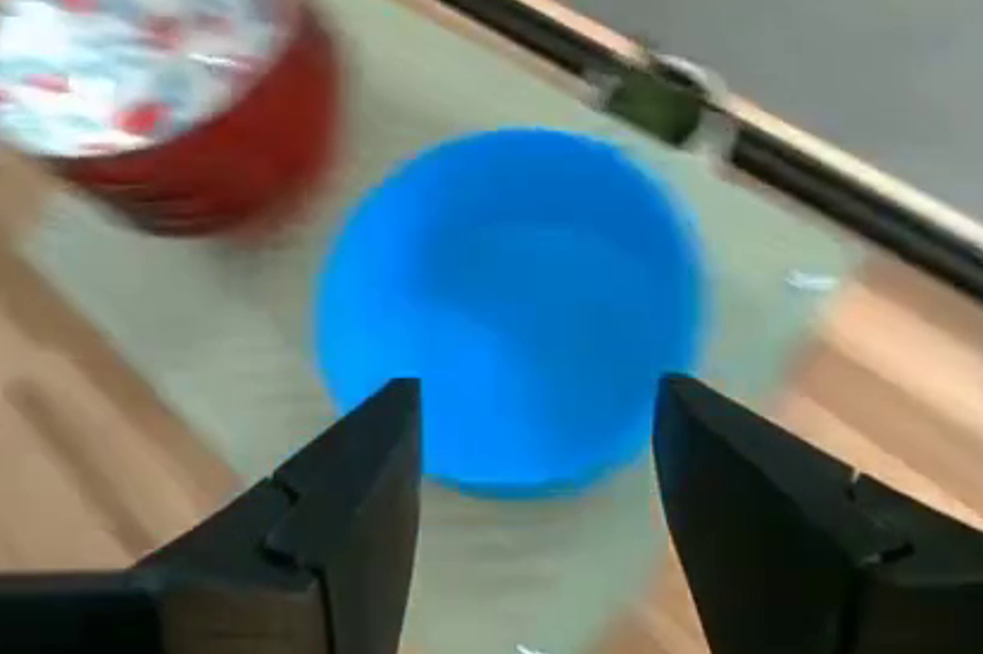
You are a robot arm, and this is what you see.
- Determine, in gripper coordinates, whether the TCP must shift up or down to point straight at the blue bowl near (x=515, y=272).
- down
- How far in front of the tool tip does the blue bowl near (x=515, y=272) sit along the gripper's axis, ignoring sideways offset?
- 16 cm
